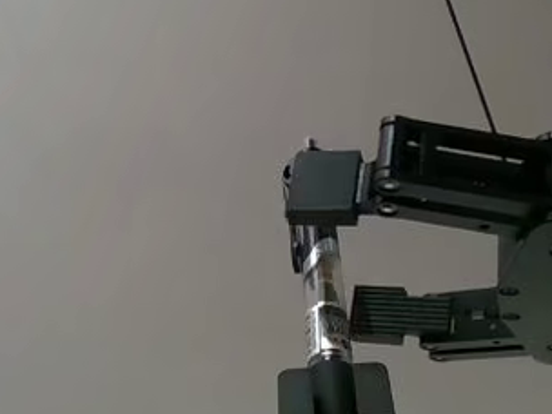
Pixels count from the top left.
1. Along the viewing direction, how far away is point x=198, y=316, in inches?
15.8
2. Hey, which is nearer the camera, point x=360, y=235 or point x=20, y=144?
point x=20, y=144
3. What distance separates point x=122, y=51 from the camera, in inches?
15.8
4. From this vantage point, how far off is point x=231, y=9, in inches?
17.0
